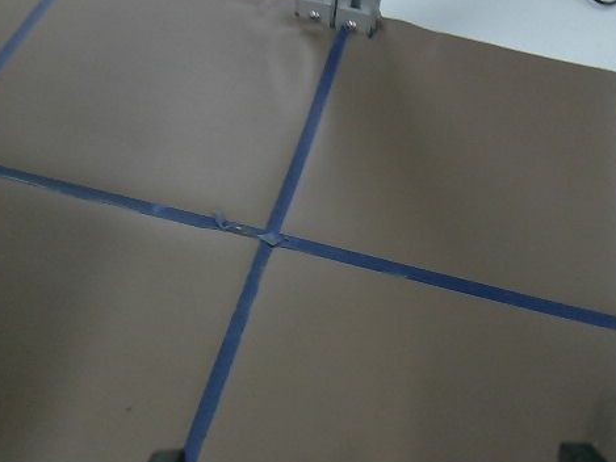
Q1. How far does the camera sit from the surface at (150, 407)? [cm] Format: JSON
A1. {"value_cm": 34.2}

Q2. Given the surface at (314, 58) and the surface at (338, 240), return the one closer to the camera. Format: JSON
A2. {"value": "surface at (338, 240)"}

Q3. Between the surface at (142, 450) and the surface at (195, 257), which is nearer the lens? Format: JSON
A3. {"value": "surface at (142, 450)"}

Q4. Compute the depth of the surface at (393, 201) in camera coordinates. [cm] Format: JSON
A4. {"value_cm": 42.6}

Q5. How far from the camera would you say the surface at (268, 274) is? [cm] Format: JSON
A5. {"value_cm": 39.0}

